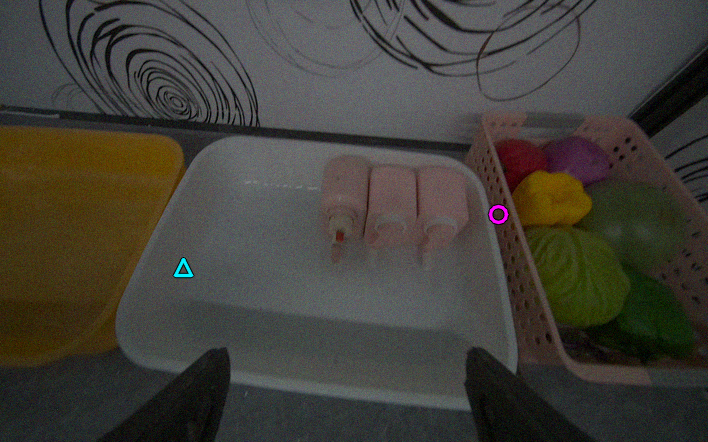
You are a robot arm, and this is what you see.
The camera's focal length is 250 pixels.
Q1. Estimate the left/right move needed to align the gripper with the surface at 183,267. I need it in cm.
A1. left by 18.9 cm

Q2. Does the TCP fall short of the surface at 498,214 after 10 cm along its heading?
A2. yep

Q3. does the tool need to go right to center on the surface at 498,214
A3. yep

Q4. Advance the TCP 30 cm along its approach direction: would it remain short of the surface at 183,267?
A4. nope

